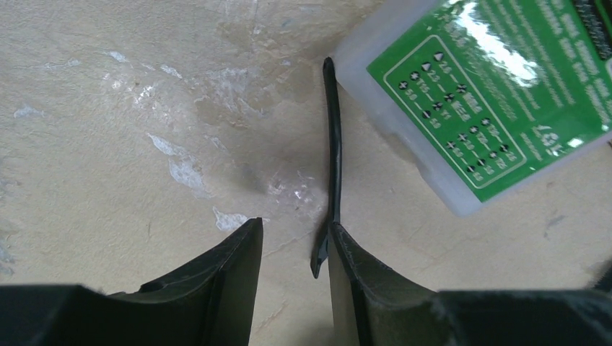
Operator: Need depth of point (317, 185) from the camera.
Robot: 16.6 cm
Operator: please estimate depth for point (381, 203)
Robot: 17.3 cm
Operator: Depth reading at point (159, 191)?
Robot: 16.2 cm
